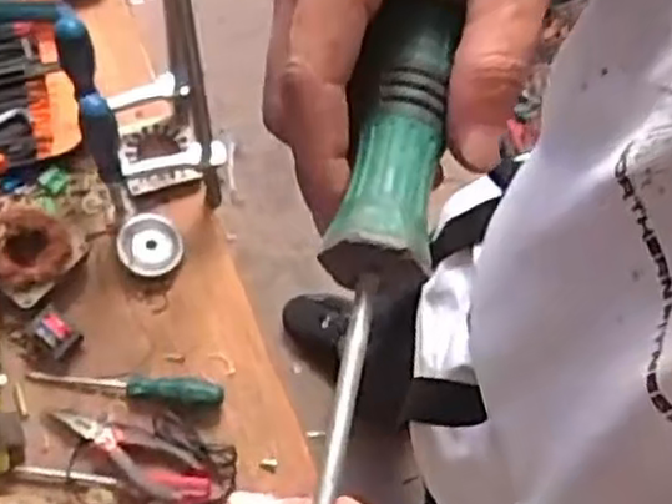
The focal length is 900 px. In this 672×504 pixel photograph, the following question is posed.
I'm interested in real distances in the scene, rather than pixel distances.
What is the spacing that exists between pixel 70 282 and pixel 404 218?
69.8 cm

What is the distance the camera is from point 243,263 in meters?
1.650

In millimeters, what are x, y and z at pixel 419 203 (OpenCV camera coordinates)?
(22, -12, 234)

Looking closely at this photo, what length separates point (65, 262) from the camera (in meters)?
0.844

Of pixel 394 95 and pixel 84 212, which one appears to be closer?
pixel 394 95

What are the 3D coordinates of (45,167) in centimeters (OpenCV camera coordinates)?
(-28.9, -8.4, 89.6)

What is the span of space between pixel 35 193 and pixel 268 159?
33.66 inches

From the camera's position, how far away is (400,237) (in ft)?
0.733

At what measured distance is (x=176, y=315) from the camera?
863 mm

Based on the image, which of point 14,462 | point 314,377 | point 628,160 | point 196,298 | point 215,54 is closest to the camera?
point 628,160

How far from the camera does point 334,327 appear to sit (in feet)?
4.949

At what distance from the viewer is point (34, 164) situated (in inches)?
35.22

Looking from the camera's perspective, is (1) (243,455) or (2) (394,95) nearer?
(2) (394,95)

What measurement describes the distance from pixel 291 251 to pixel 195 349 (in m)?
0.838

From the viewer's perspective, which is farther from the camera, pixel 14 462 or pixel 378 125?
pixel 14 462

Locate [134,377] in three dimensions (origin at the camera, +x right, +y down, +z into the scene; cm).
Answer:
(-18.7, 11.6, 83.4)

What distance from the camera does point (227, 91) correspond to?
175.2cm

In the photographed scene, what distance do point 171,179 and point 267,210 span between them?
0.812 m

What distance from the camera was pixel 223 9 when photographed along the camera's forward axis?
6.161 feet

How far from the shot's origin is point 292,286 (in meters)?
1.650

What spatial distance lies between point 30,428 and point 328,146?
66.7 cm

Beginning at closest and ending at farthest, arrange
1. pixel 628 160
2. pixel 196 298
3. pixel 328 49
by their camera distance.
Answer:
1. pixel 328 49
2. pixel 628 160
3. pixel 196 298
